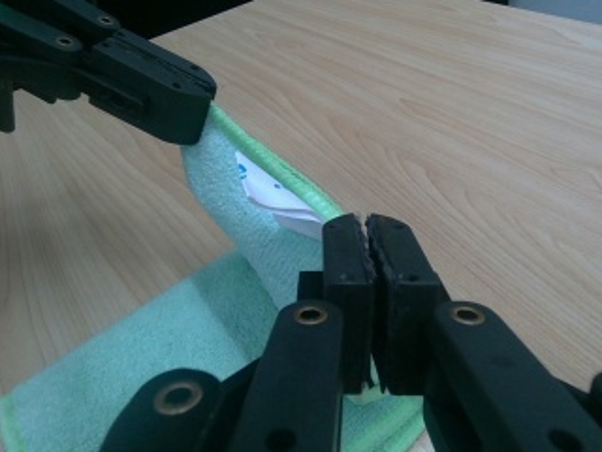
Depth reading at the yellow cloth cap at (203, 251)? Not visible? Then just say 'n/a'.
n/a
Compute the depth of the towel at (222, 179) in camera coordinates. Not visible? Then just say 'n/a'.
roughly 14.5 cm
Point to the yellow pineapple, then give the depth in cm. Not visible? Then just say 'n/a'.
n/a
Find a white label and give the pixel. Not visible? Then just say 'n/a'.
(264, 198)
